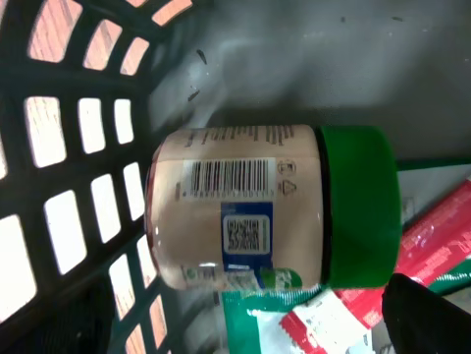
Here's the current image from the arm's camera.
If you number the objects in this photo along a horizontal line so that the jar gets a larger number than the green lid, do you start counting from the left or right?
Right.
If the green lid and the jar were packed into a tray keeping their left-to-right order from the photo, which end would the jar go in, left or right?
Left.
